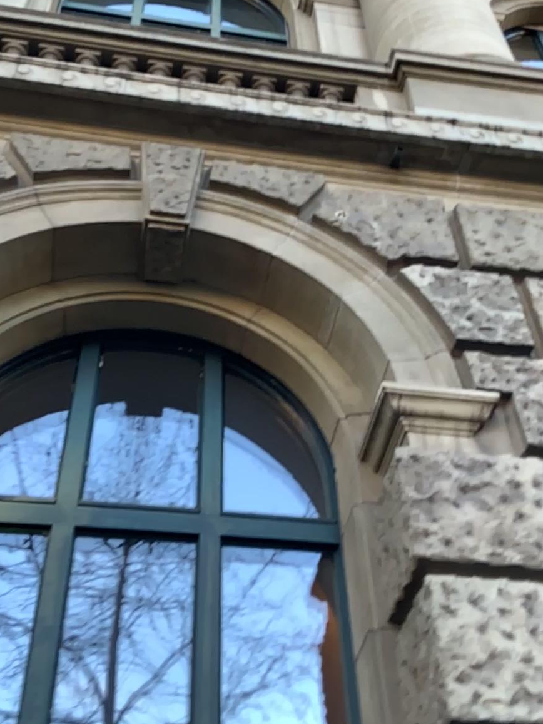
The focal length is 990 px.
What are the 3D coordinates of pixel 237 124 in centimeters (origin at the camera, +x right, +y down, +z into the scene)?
(-16, -112, 462)

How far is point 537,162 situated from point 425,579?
251cm

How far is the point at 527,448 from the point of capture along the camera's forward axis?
349cm

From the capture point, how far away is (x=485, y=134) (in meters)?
4.67

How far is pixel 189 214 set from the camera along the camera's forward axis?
13.8 ft

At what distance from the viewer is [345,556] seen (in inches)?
142

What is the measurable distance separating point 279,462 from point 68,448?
4.14ft

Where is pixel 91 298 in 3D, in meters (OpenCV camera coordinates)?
(-0.76, -0.27, 4.20)

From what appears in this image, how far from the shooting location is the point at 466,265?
418 cm

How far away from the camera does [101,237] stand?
4.22 metres

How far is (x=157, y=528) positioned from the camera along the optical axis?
370 cm

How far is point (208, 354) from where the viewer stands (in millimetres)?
4489

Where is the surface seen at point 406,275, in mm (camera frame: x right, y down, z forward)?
(557, -361, 4077)

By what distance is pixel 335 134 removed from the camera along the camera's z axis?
469 centimetres

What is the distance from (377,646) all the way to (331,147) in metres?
2.40

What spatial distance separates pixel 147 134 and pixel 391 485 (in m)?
2.07
